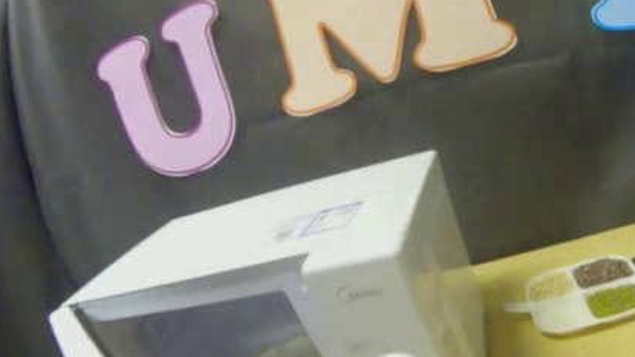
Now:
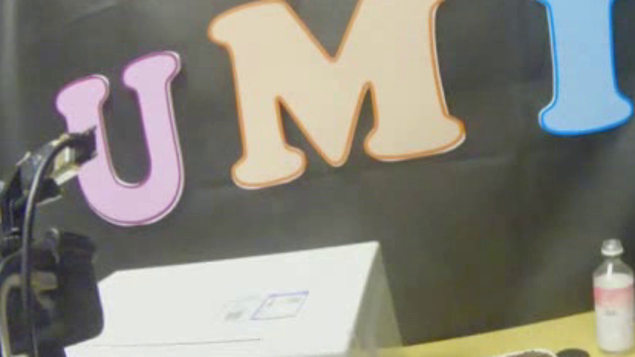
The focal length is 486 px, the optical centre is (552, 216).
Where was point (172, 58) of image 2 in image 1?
[208, 6]
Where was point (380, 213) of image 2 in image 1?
[436, 125]
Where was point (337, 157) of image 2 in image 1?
[387, 73]
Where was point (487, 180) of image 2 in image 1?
[544, 81]
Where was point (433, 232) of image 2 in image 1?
[493, 138]
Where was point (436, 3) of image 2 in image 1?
out of view
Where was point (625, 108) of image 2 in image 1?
out of view
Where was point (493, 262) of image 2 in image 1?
[560, 170]
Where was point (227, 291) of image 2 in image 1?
[280, 213]
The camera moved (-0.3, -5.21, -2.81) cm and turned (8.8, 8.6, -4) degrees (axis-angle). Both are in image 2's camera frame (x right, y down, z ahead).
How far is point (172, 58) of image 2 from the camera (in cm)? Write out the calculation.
Match in image 1: (208, 6)
Lens distortion: too large to triangulate
Depth by eye ≈ 55.4 cm
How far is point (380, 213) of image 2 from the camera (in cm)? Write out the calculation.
Match in image 1: (436, 125)
Lens distortion: too large to triangulate
Depth by eye ≈ 70.8 cm
